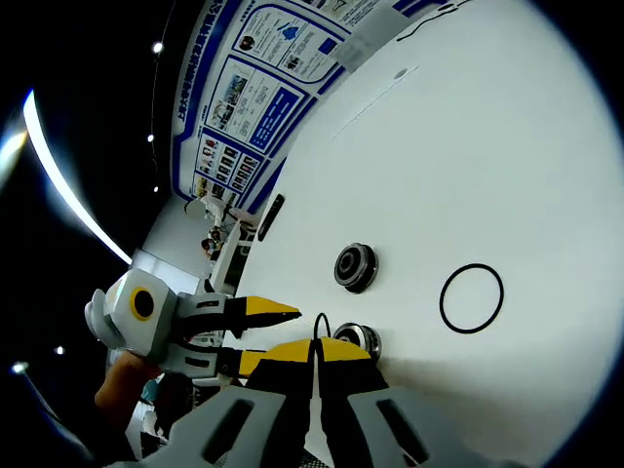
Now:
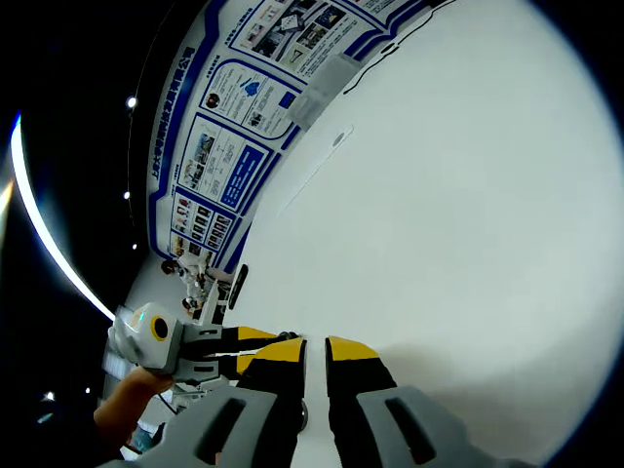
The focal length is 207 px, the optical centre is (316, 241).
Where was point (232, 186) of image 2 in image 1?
[263, 128]
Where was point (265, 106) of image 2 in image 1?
[303, 51]
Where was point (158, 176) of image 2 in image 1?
[184, 118]
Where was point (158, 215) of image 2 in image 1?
[182, 157]
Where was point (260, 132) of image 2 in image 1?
[297, 75]
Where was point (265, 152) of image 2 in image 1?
[300, 95]
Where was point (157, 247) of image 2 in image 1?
[179, 189]
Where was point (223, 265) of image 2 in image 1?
[247, 206]
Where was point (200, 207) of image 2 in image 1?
[227, 147]
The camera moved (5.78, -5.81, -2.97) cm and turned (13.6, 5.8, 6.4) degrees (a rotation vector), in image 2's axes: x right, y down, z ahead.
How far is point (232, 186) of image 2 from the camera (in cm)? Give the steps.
Same point in image 1: (263, 128)
Lens distortion: too large to triangulate
Estimated depth ≈ 242.9 cm
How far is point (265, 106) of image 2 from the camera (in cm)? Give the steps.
Same point in image 1: (303, 51)
Lens distortion: too large to triangulate
Estimated depth ≈ 172.0 cm
